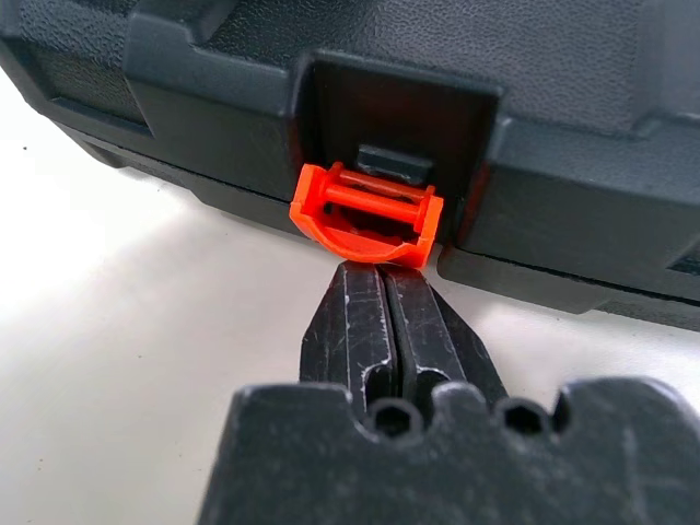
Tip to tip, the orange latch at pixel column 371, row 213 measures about 3 centimetres.
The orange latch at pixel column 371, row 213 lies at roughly 9 centimetres from the camera.
